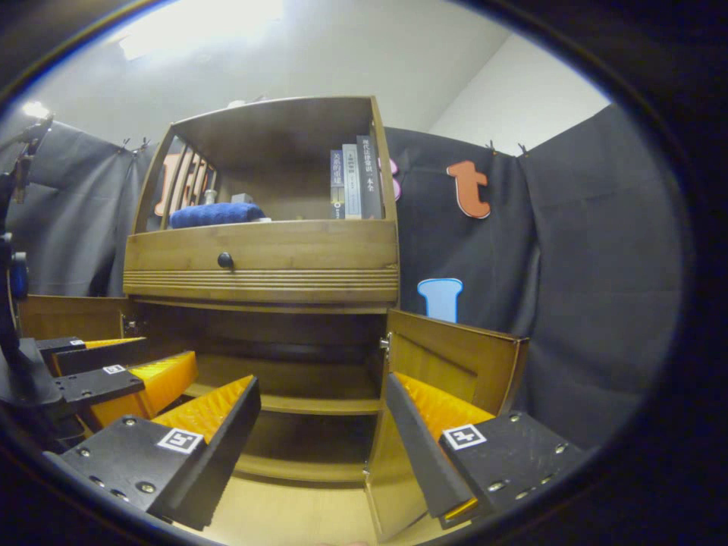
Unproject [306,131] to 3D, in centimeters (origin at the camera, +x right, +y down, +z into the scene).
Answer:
(-14.6, -47.5, 58.7)

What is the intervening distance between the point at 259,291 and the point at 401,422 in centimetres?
29.2

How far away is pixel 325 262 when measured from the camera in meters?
0.351

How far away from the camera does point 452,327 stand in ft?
0.593

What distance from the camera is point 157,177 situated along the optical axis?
1.250 ft

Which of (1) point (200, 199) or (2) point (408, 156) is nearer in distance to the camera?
(1) point (200, 199)

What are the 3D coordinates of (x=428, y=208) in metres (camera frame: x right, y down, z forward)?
(0.247, -0.269, 0.851)

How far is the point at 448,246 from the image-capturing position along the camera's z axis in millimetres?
836

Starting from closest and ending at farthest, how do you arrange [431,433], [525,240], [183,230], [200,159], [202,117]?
[431,433]
[183,230]
[202,117]
[200,159]
[525,240]

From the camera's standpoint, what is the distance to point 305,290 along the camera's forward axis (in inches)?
13.40

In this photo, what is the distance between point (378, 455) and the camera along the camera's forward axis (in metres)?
0.313

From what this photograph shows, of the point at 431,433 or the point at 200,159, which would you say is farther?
the point at 200,159

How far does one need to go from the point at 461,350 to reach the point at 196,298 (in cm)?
37.5

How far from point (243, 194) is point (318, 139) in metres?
0.304

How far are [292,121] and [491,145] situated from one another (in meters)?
1.002

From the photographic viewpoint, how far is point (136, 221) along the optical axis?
32.6 centimetres

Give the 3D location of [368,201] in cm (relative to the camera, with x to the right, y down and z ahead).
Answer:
(1.3, -16.8, 48.3)

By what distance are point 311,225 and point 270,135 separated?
49.1 centimetres

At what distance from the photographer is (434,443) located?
0.227ft

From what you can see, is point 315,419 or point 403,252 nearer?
point 315,419

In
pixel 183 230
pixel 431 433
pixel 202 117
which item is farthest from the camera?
pixel 202 117

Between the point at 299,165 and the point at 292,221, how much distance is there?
0.548 meters

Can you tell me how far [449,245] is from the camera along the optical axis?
837mm
